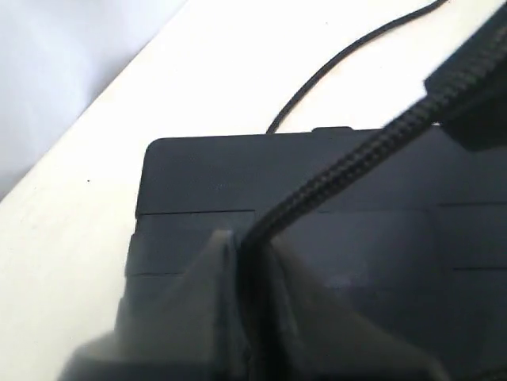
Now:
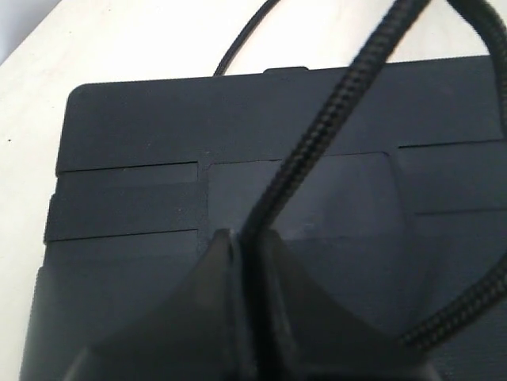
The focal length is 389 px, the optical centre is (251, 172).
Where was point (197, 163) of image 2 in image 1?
[255, 211]
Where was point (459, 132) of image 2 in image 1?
[495, 193]
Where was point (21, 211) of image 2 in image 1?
[96, 244]
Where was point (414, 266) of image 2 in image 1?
[452, 317]
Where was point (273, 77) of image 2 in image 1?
[320, 136]
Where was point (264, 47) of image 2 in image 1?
[312, 103]
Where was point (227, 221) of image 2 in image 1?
hidden
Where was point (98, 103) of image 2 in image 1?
[171, 155]
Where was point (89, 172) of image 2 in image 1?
[163, 216]
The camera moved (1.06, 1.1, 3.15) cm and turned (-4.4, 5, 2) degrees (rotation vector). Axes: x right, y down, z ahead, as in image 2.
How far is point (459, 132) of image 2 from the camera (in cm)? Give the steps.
Match in image 1: (495, 193)
Lens distortion: small
Corrected for the turn = (495, 193) rotated by (4.4, -5, -2) degrees = (450, 155)
Disparity in y = 155 − 132 = 23 px
Pixels from centre = 155 − 172 = -17 px
Depth = (focal length × move down − pixels from centre × move ahead) ÷ disparity = (389 × 1.1 − (-17) × 3.15) ÷ 23 = (427.9 − (-53.55)) ÷ 23 = 481.45 ÷ 23 = 20.9 cm
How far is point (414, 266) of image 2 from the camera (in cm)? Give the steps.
Match in image 1: (452, 317)
Lens distortion: small
Corrected for the turn = (452, 317) rotated by (4.4, -5, -2) degrees = (411, 273)
Disparity in y = 273 − 266 = 7 px, too small to triangulate
Depth ≈ 18.3 cm
